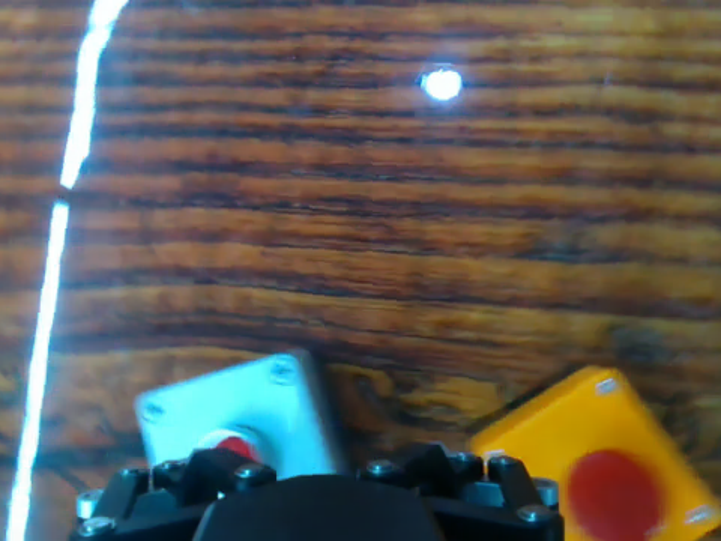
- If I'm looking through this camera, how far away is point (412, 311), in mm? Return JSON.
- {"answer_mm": 366}
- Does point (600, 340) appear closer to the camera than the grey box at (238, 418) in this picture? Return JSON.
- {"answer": false}
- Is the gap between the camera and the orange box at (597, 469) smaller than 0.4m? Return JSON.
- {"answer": true}
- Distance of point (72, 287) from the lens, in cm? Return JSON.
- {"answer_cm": 36.2}
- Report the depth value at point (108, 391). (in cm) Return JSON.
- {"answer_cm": 35.7}
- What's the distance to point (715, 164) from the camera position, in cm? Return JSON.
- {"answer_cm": 37.8}
